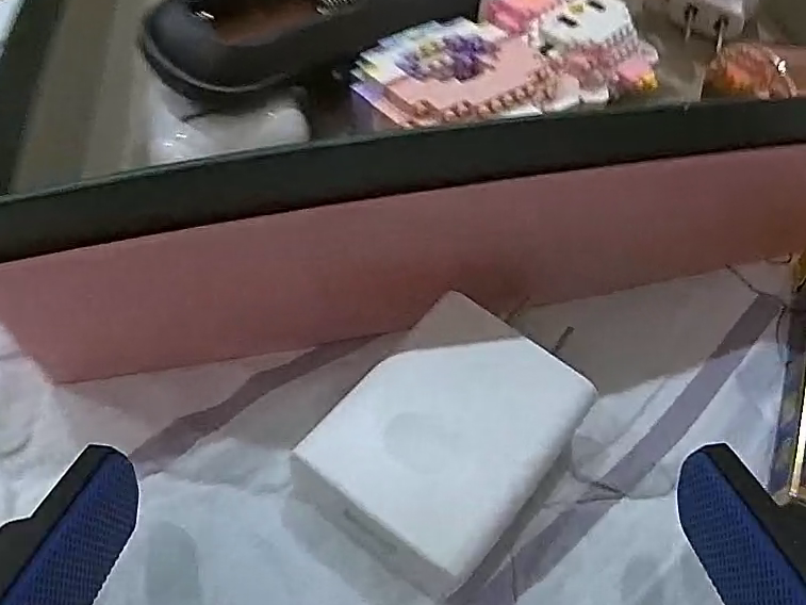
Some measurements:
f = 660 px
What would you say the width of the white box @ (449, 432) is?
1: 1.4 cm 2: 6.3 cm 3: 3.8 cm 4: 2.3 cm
3
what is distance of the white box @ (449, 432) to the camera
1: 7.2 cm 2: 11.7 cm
2
